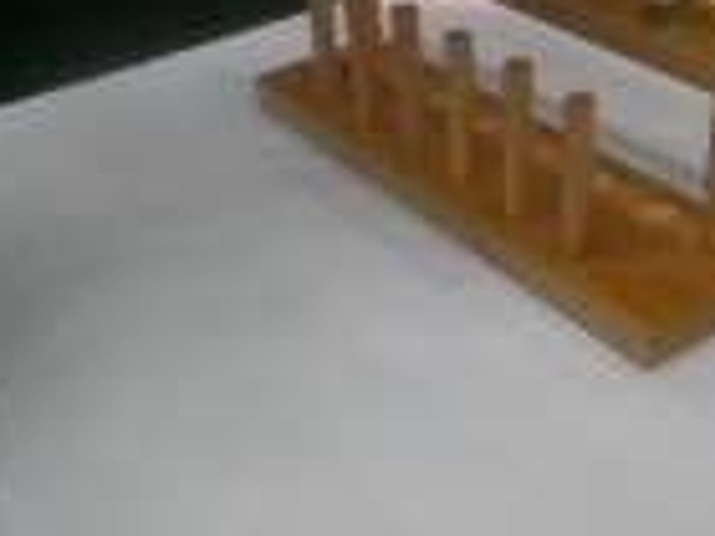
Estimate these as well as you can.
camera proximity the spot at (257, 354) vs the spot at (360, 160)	The spot at (257, 354).
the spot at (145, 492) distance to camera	12 inches.
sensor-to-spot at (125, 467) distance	13 inches.
